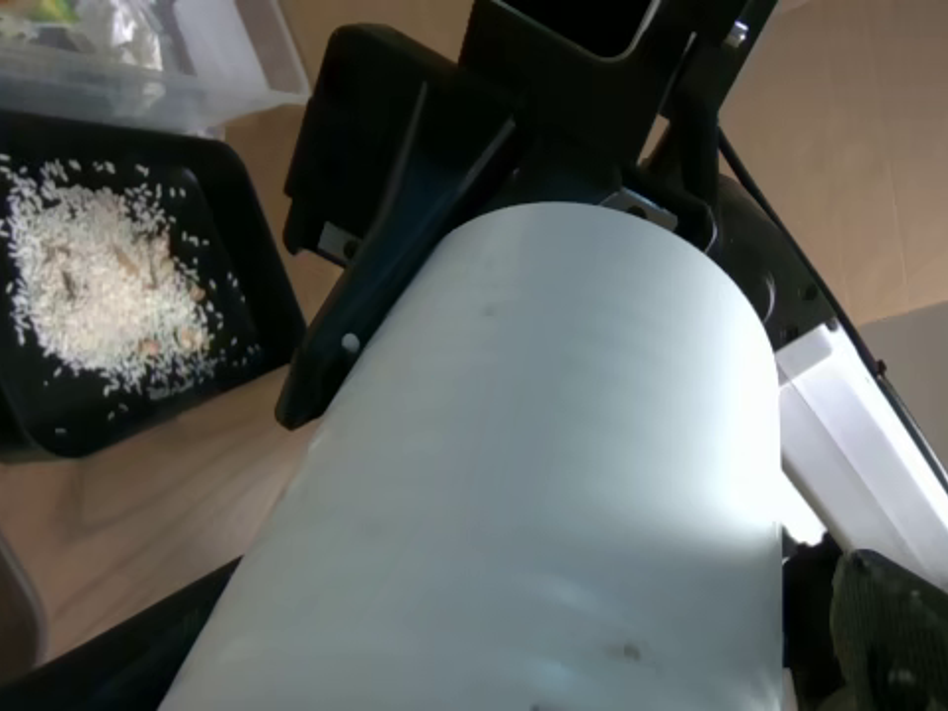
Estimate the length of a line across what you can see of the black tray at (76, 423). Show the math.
True size ≈ 21.0 cm
Edges: (116, 129), (116, 441)
Apparent size = 441 − 129 = 312 px
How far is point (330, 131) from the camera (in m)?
0.159
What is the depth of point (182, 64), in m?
0.477
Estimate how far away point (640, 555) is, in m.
0.072
